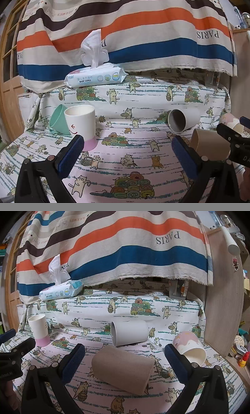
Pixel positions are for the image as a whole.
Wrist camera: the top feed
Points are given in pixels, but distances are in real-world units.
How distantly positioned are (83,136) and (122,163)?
10.8 cm

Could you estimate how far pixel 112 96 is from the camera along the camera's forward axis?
337mm

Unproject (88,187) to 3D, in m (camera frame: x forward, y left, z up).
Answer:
(0.132, 0.068, -0.154)

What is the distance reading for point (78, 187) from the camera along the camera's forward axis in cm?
12.7

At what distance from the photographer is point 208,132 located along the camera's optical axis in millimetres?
176

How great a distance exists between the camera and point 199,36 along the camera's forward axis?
30.5 cm

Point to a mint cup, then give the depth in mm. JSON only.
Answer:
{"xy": [59, 119], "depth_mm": 266}

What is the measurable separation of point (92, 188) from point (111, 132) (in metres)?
0.202

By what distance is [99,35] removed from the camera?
29.0cm

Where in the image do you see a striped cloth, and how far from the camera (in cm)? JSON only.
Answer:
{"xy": [127, 30], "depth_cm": 32.7}

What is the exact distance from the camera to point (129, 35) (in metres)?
0.337

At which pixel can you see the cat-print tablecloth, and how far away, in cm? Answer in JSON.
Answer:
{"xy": [136, 101], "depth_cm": 33.8}

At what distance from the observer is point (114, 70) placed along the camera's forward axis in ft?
1.053

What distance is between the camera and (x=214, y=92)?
1.129 ft

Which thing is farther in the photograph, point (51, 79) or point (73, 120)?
point (51, 79)

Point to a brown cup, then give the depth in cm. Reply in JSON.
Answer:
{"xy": [207, 145], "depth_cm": 15.1}

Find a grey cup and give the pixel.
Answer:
(183, 120)

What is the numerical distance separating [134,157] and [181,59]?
32.7 cm

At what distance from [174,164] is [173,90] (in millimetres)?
246

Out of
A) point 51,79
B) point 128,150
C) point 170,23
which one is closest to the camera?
point 128,150

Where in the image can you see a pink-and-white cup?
(232,122)

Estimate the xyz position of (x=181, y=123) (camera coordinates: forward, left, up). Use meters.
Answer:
(0.339, -0.206, -0.080)

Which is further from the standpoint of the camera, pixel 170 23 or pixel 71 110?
pixel 170 23
